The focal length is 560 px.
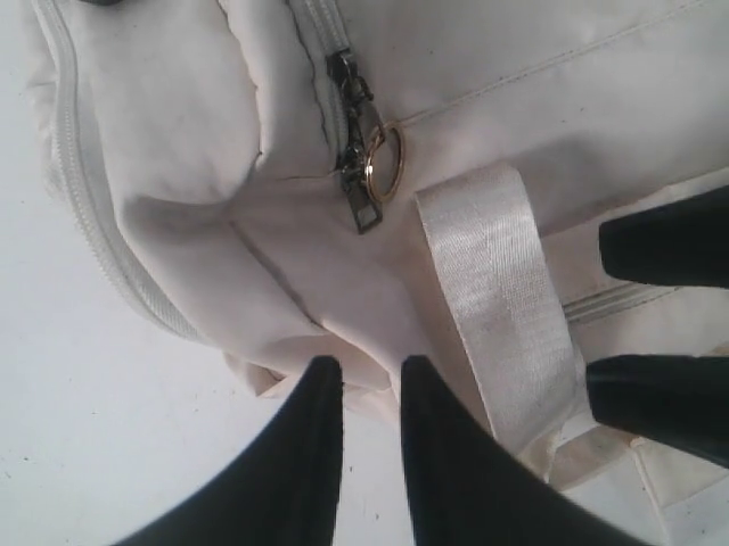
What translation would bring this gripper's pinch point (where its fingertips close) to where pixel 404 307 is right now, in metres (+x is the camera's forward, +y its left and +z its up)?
(0.082, -0.014, 0.010)

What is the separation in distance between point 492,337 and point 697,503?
17.9cm

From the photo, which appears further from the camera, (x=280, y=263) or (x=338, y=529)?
(x=338, y=529)

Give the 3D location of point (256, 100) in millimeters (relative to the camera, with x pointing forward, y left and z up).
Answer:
(161, 30, 42)

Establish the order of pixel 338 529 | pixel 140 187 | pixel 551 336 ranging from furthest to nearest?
pixel 338 529
pixel 551 336
pixel 140 187

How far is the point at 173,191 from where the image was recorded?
0.155 m

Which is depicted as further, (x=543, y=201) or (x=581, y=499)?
(x=581, y=499)

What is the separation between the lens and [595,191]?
221 mm

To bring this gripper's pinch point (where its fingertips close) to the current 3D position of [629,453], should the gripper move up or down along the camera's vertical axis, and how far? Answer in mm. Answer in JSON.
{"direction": "down", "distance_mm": 67}

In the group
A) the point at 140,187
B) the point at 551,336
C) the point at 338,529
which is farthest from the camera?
the point at 338,529

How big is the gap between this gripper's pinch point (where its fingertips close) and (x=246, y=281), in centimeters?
6.5

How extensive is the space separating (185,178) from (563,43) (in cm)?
15.7

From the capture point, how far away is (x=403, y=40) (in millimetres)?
221

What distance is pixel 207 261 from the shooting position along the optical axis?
0.163 m

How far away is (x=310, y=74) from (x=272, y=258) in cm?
5.8

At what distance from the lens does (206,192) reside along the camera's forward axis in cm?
16.0

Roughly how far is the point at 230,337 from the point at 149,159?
0.182 feet

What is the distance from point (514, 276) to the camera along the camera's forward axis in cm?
19.3

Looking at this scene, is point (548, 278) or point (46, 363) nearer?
point (548, 278)

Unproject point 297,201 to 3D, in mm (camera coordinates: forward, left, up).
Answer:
(186, 22, 15)

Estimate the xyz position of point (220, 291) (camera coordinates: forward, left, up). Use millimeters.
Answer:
(164, 41, -13)

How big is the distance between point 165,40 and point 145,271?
0.068 m

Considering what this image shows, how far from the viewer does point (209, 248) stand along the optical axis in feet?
0.540

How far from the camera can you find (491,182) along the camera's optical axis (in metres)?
0.194

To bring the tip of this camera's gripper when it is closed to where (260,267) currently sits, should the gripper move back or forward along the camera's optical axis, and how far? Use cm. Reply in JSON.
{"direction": "forward", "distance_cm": 5.3}

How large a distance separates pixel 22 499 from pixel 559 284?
26.7cm

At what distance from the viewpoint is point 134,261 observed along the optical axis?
156 mm
